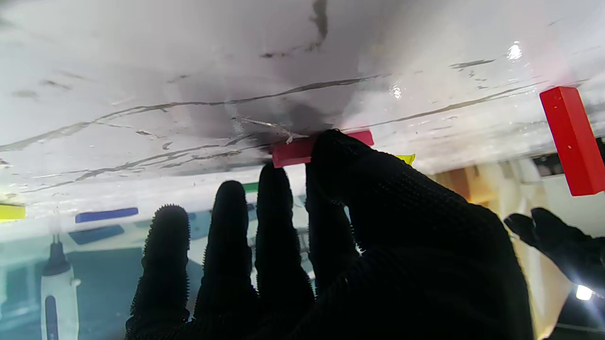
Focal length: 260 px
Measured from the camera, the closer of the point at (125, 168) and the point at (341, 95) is the point at (341, 95).
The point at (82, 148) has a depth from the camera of 72 mm.
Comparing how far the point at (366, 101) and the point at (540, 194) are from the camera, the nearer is the point at (366, 101).
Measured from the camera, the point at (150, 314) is 96 mm away.
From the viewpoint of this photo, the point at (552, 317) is 1402 mm away.
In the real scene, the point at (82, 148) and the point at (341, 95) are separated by 74 mm, point to point.
